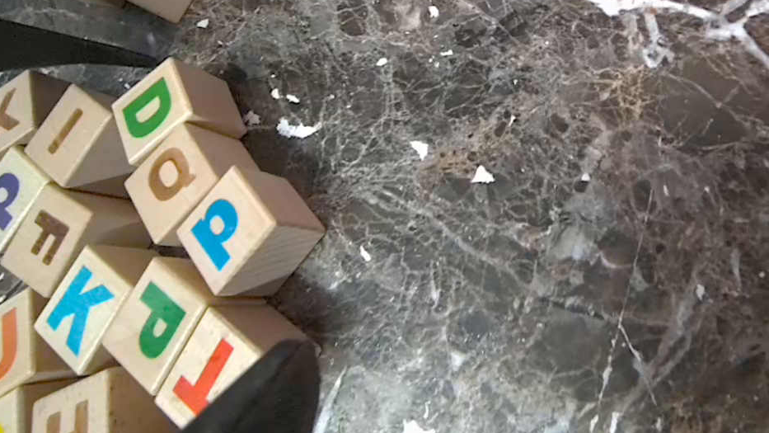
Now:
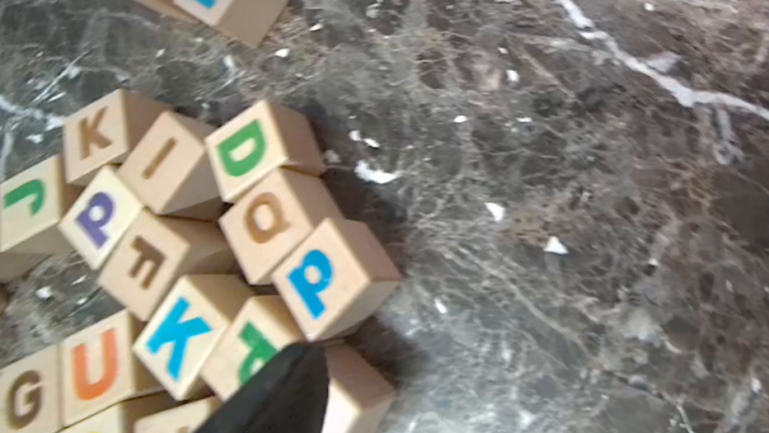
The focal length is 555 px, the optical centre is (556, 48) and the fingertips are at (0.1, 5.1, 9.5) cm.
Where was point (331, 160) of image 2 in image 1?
[252, 121]
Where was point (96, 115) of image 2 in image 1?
[4, 98]
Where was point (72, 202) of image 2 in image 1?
out of view
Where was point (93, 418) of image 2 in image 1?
out of view
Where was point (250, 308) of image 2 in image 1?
[153, 269]
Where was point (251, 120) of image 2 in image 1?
[158, 79]
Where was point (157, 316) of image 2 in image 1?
[58, 290]
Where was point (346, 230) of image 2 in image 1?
[255, 178]
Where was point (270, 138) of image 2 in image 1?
[176, 94]
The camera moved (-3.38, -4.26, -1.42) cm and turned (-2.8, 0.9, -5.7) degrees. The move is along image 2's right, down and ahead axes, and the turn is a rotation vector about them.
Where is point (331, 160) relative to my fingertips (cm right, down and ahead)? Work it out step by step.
Match in image 1: (252, 121)
Lens distortion: small
Corrected for the turn = (252, 121) rotated by (2.8, -0.9, 5.7) degrees = (237, 63)
Disparity in y = 63 - 160 = -97 px
Pixels from centre = 63 - 48 = 15 px
Depth = (focal length · move down - pixels from centre · move ahead) / disparity = (555 · (-4.26) - 15 · (-1.42)) / (-97) = (-2364.3 - (-21.3)) / (-97) = -2343 / (-97) = 24.2 cm
Right of the camera ≈ -9.8 cm
Down from the camera ≈ 4.5 cm
From the fingertips = (right, down, depth) - fingertips = (-9.8, 4.5, 24.2) - (0.1, 5.1, 9.5) = (-9.9, -0.6, 14.7) cm
Would the fingertips close on that exact spot? no
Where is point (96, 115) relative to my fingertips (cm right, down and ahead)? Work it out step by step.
Match in image 1: (4, 98)
Lens distortion: small
Corrected for the turn = (4, 98) rotated by (2.8, -0.9, 5.7) degrees = (-14, 15)
Disparity in x = -14 - 96 = -110 px
Pixels from centre = -14 - 556 = -570 px
Depth = (focal length · move right - pixels from centre · move ahead) / disparity = (555 · (-3.38) - (-570) · (-1.42)) / (-110) = (-1875.9 - 809.4) / (-110) = -2685.3 / (-110) = 24.4 cm
Right of the camera ≈ -20.3 cm
Down from the camera ≈ 2.8 cm
From the fingertips = (right, down, depth) - fingertips = (-20.3, 2.8, 24.4) - (0.1, 5.1, 9.5) = (-20.4, -2.3, 14.9) cm
Would the fingertips close on that exact spot? no
